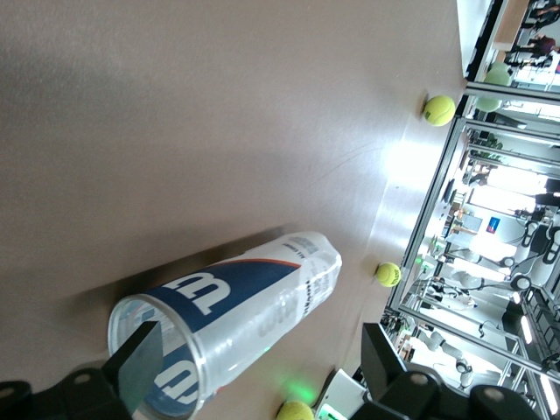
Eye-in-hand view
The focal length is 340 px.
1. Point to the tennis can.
236,327
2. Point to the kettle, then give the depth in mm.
not in the image
